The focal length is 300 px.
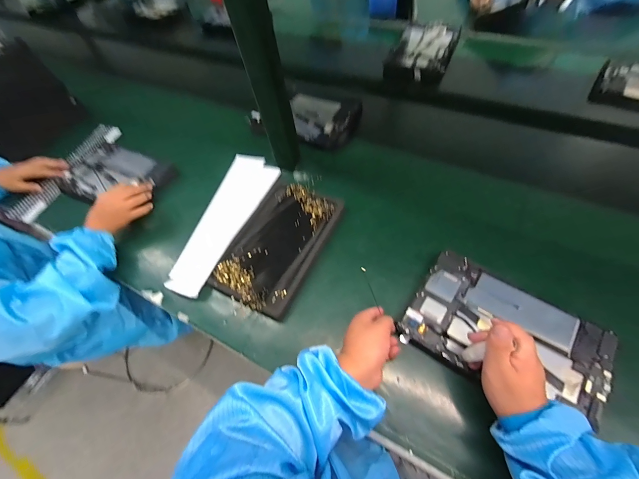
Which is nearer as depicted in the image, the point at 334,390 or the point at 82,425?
the point at 334,390

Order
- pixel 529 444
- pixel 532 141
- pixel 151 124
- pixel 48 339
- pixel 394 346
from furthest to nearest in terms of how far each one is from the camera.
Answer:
pixel 151 124 → pixel 532 141 → pixel 48 339 → pixel 394 346 → pixel 529 444

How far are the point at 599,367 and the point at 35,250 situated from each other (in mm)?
1058

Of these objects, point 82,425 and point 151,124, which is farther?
point 82,425

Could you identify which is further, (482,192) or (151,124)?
(151,124)

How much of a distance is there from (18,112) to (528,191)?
119.1 cm

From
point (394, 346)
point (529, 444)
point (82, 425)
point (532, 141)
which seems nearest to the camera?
point (529, 444)

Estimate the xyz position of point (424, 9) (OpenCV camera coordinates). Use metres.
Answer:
(0.433, -0.947, 1.223)

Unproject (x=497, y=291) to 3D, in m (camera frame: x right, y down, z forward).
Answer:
(0.260, 0.076, 0.434)

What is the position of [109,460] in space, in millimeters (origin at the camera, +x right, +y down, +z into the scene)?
(-758, 800, 1075)

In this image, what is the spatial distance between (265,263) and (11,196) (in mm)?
657

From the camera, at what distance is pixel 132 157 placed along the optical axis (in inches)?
27.48

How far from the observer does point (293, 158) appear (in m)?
0.592

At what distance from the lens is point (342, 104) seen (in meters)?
0.735

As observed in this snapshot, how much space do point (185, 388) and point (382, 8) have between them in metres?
1.596

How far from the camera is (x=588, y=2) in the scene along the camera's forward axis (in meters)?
0.922

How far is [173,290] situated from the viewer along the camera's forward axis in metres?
0.512

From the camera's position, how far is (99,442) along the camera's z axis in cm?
111.3

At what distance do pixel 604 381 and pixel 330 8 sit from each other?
4.753ft

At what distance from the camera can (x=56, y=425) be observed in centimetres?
115.1

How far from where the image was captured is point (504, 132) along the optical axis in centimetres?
65.2

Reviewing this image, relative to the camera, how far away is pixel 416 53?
32.73 inches

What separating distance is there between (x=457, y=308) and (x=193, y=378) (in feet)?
4.012
